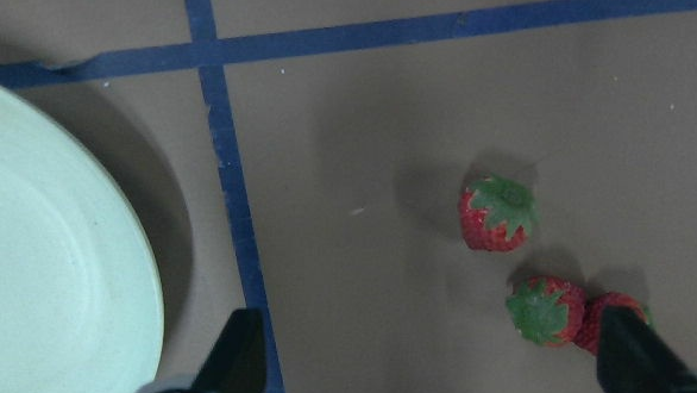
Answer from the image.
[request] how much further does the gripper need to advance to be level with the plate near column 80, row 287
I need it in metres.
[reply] 0.068 meters.
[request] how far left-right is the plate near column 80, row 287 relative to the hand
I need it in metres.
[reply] Left by 0.143 meters.
